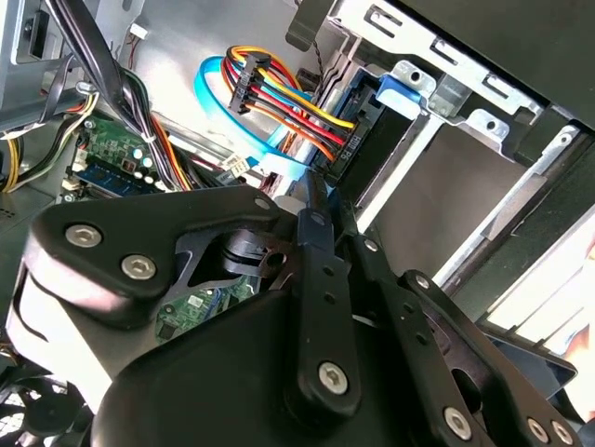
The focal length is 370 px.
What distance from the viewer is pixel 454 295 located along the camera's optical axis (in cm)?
15.9

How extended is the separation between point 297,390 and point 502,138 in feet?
0.42

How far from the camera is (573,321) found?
38.8 cm

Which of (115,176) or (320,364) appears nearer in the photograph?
(320,364)

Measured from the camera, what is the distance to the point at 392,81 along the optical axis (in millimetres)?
135

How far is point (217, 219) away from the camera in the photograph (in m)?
0.10

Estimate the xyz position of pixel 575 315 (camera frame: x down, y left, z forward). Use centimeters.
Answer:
(9.9, -29.5, 38.4)

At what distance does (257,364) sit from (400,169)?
0.365ft

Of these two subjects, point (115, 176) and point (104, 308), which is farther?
point (115, 176)

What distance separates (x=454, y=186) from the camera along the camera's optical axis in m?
0.22

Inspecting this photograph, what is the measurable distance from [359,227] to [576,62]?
95 millimetres

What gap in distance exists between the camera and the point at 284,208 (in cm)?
12.7

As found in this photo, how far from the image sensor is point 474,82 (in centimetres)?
12.5

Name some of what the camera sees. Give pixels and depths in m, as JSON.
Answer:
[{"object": "disk", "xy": [373, 120], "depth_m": 0.147}]

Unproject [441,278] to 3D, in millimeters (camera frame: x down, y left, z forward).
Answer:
(26, -64, 162)

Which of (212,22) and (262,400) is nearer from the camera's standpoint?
(262,400)

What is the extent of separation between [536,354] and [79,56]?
0.48 metres

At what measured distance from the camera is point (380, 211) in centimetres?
32.0
